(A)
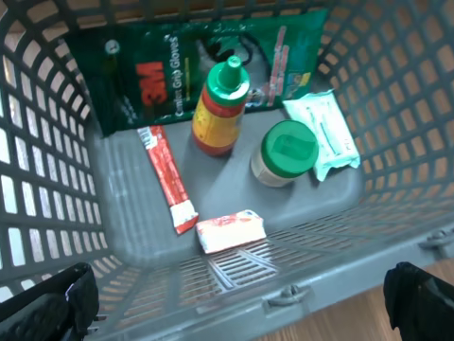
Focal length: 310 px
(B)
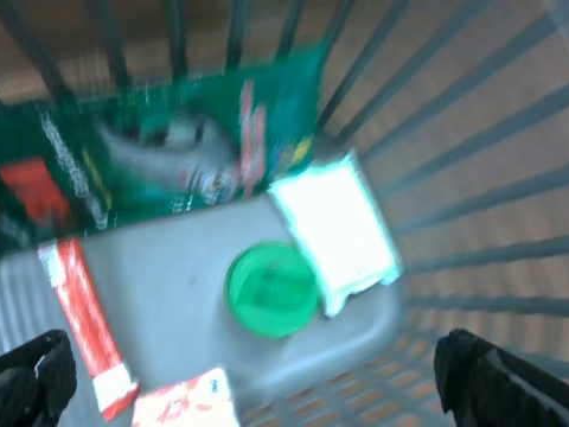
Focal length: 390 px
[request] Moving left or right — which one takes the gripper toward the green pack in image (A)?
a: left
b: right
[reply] a
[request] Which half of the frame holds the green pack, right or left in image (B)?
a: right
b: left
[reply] b
